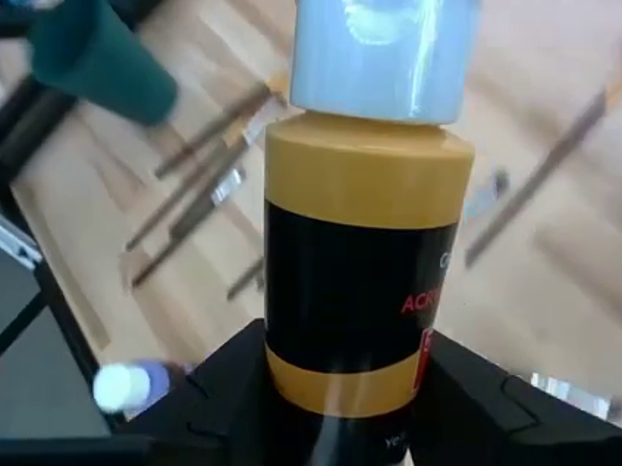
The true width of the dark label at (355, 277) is 3 centimeters.
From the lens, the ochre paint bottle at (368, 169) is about 7 centimeters away.
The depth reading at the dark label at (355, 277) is 7 centimeters.
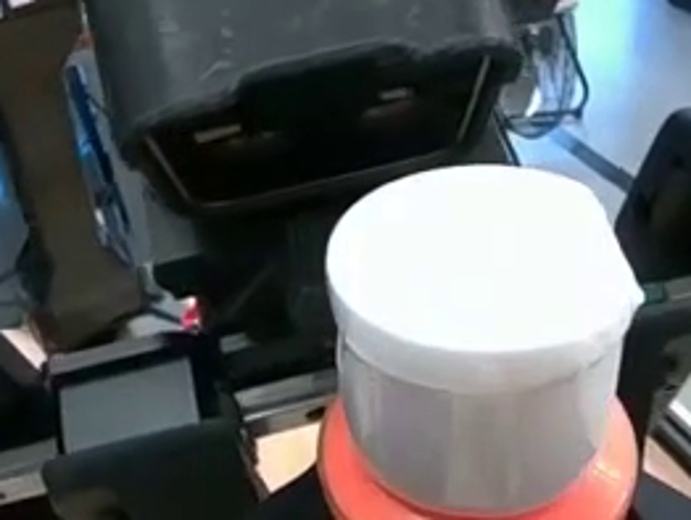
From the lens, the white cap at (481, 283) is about 7 centimeters away.
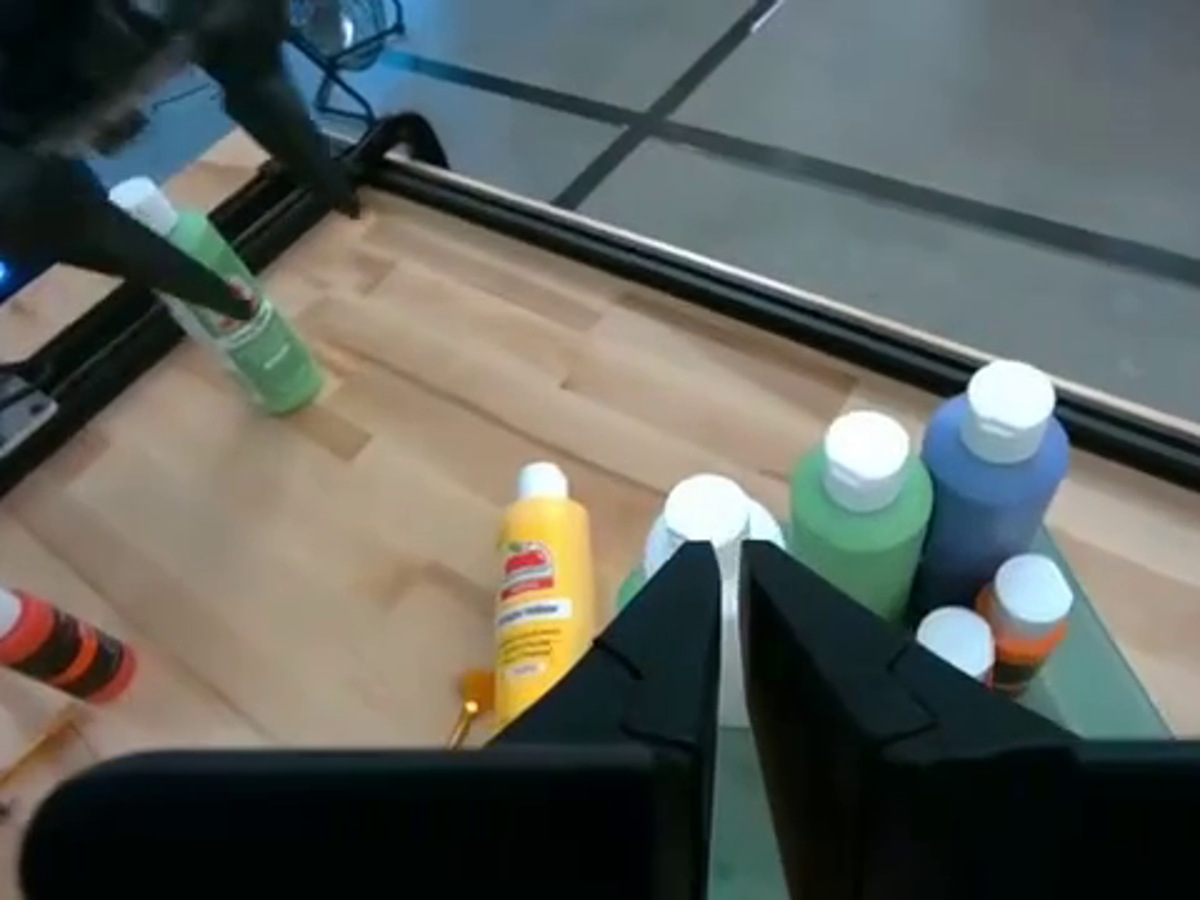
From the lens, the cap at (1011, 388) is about 27 centimeters away.
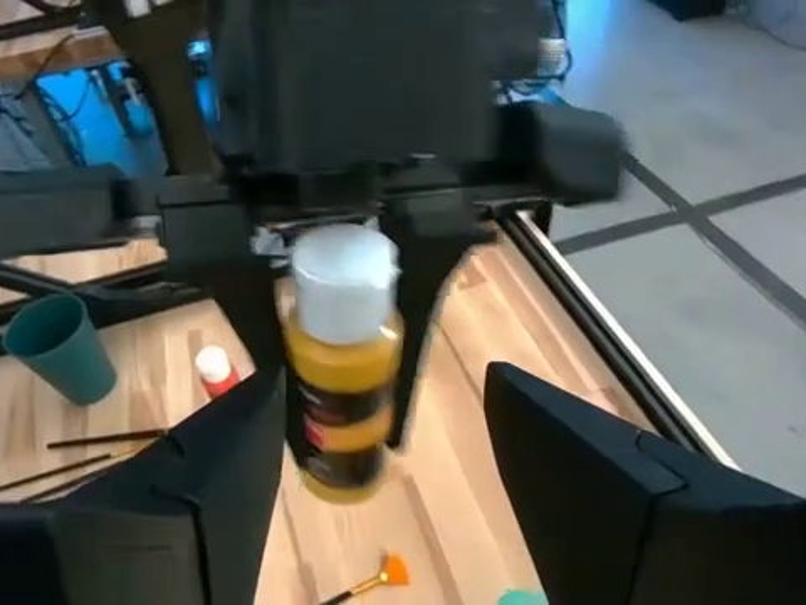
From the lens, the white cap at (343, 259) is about 14 centimeters away.
